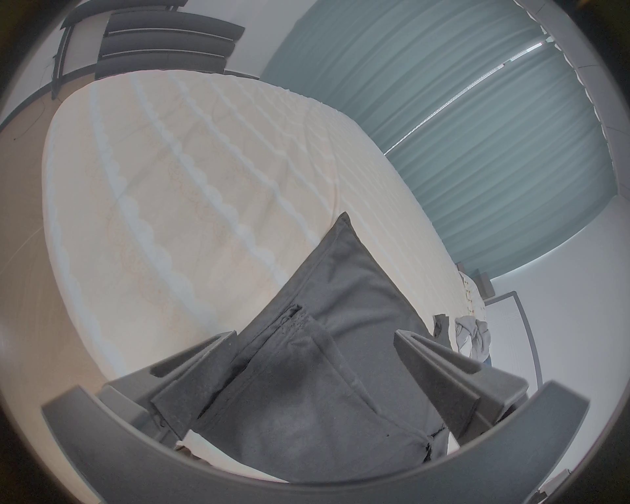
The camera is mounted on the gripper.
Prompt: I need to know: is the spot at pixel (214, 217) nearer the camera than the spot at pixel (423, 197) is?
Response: yes

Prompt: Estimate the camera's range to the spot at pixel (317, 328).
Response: The spot at pixel (317, 328) sits about 15.6 centimeters away.

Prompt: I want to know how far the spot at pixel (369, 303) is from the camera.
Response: The depth is 23.1 centimeters.

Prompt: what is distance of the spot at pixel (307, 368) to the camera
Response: It's 13.2 centimeters away.

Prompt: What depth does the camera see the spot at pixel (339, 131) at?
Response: I'd say 57.1 centimeters.

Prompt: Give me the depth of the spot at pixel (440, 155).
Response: Close to 114.2 centimeters.

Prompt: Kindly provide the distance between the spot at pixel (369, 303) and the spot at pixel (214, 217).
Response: About 22.1 centimeters apart.

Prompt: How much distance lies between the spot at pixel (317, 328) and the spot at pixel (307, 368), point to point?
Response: ~3.8 centimeters

